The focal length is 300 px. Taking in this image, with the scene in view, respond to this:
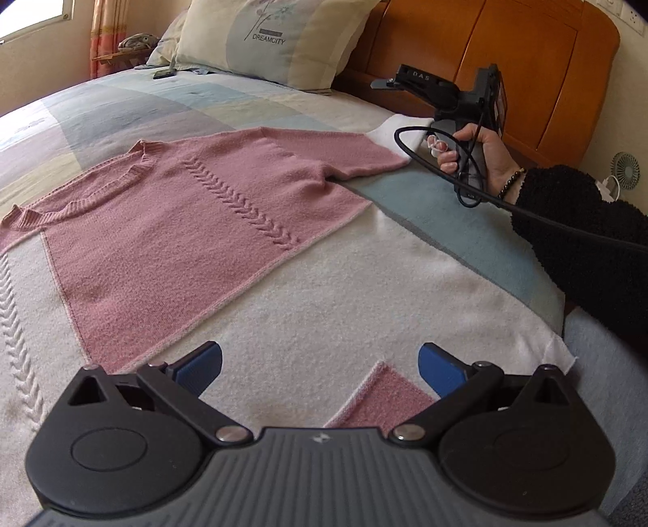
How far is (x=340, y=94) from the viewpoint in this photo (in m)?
0.735

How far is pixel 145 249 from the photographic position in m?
0.212

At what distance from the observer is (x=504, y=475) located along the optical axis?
0.133ft

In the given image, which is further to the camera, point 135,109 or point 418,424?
point 135,109

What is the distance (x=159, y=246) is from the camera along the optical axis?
217 millimetres

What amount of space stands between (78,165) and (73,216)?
13.2 centimetres

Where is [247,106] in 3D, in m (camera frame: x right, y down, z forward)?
(-0.146, -0.332, 0.521)

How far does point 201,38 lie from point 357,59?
0.510 meters

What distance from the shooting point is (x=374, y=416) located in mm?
159

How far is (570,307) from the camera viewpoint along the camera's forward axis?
27.8cm

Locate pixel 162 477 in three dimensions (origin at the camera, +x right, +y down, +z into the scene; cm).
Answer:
(-3.0, 3.9, 4.2)

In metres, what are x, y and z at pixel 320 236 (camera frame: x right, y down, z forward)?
(-0.001, -0.031, 0.257)

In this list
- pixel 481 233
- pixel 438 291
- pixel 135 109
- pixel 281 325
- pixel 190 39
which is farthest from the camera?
pixel 190 39

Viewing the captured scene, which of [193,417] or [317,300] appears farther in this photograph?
[317,300]

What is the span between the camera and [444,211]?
0.352 metres

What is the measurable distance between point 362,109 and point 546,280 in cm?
56.2

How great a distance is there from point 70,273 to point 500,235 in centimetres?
47.4

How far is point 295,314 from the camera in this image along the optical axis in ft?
0.653

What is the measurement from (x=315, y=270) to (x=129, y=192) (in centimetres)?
21.4

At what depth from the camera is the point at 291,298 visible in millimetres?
207

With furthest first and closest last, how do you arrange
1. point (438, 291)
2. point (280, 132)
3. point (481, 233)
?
point (280, 132)
point (481, 233)
point (438, 291)

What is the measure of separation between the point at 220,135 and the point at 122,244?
0.745ft
